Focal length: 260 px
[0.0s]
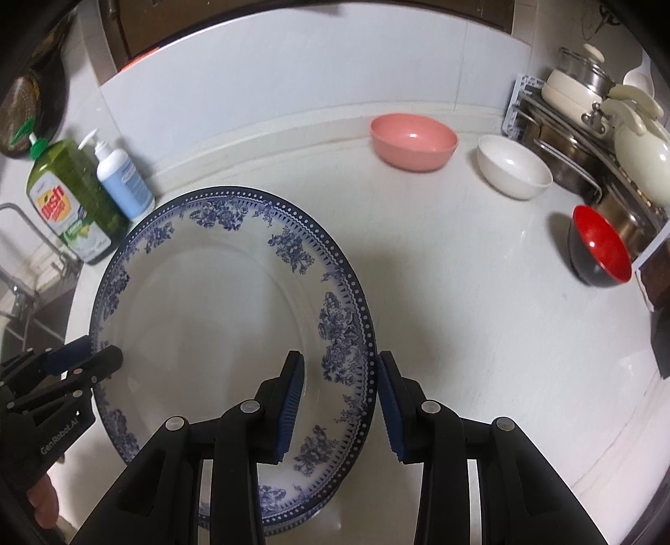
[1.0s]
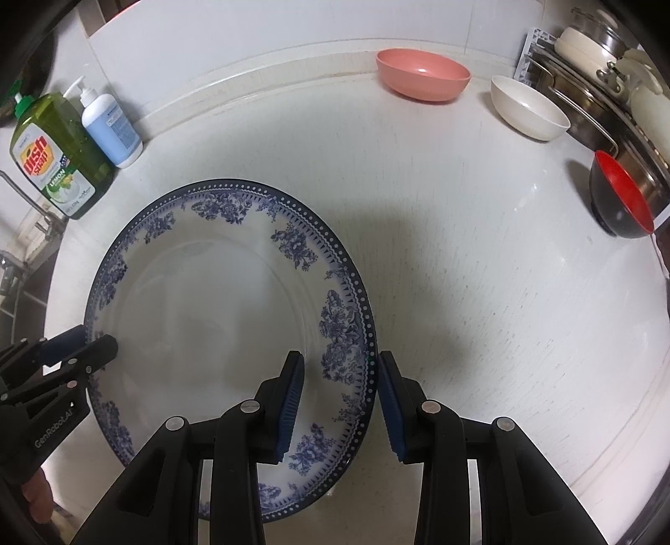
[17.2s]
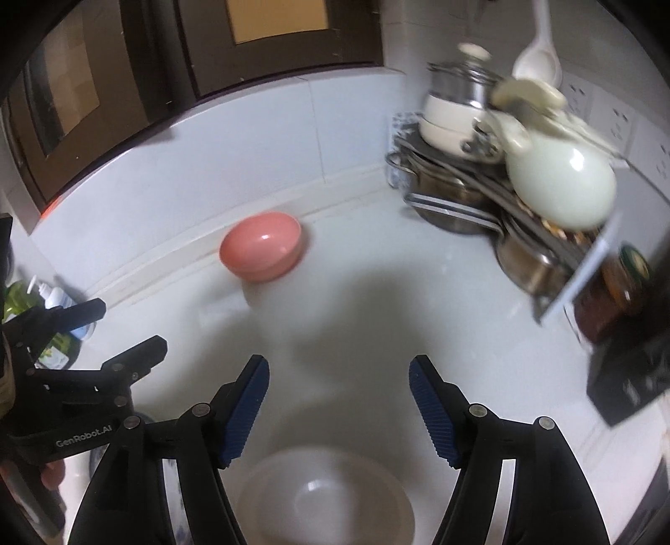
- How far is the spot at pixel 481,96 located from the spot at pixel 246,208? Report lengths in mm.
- 421mm
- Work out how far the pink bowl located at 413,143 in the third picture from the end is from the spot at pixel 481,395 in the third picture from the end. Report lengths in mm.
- 362mm
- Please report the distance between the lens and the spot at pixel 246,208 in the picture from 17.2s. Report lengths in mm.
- 419mm
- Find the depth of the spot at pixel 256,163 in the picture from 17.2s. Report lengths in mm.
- 373mm
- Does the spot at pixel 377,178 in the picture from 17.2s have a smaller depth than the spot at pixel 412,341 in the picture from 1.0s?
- no
